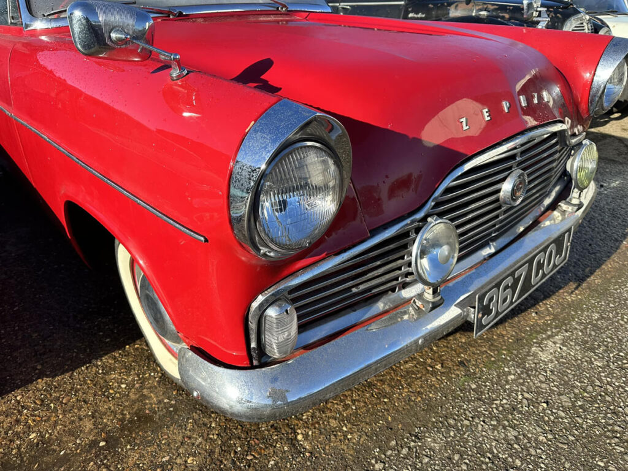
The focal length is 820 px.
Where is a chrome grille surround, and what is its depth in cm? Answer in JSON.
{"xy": [392, 243], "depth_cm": 187.6}
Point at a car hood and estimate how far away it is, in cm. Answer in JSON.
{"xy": [381, 88], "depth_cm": 192.2}
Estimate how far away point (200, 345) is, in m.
1.827
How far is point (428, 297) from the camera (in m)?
1.945
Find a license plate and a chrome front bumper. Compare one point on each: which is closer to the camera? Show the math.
License plate: pixel (520, 283), depth ≈ 214.7 cm
Chrome front bumper: pixel (357, 343), depth ≈ 184.5 cm
Depths: 184.5 < 214.7
Answer: chrome front bumper
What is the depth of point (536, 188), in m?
2.280
